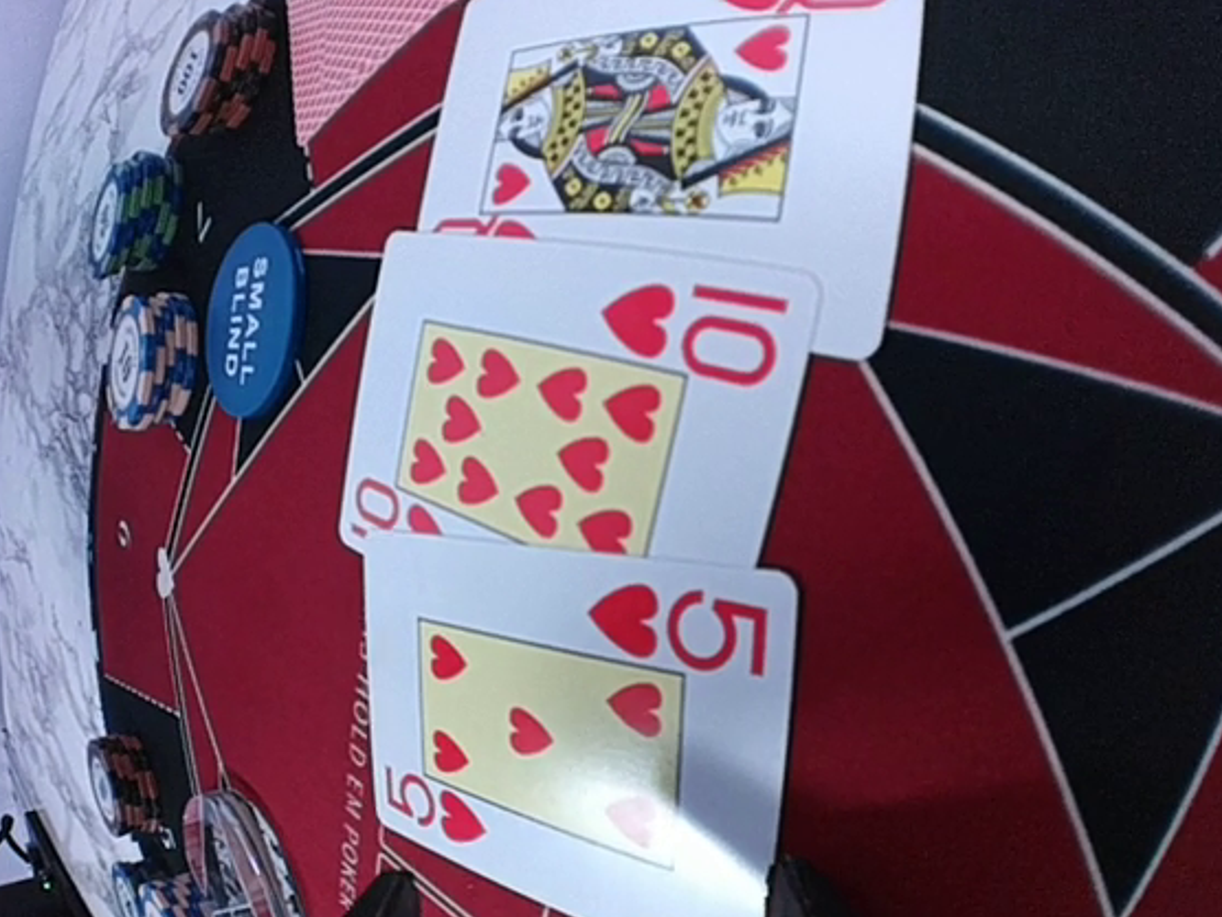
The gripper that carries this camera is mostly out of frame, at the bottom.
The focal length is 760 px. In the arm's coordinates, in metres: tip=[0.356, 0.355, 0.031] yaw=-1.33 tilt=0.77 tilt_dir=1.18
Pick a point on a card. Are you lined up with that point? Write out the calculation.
Card: at (583, 722)
Going straight down, the gripper lands at: (661, 860)
Offset right in the picture ≈ -0.014 m
Offset up in the picture ≈ 0.020 m
Picture right, in the arm's axes = (cos(yaw), sin(yaw)) = (cos(-1.33), sin(-1.33)) = (0.238, -0.971)
Picture up, in the arm's axes = (-sin(yaw), cos(yaw)) = (0.971, 0.238)
Move = offset right × picture right + offset up × picture up = -0.014 × (0.238, -0.971) + 0.020 × (0.971, 0.238) = (0.016, 0.018) m
New position = tip + move = (0.356, 0.355) + (0.016, 0.018) = (0.372, 0.373) m
Length of the move = √(0.016² + 0.018²) = 0.024 m
Lined up (within 0.02 m)? 0.024 ≥ 0.02, so no
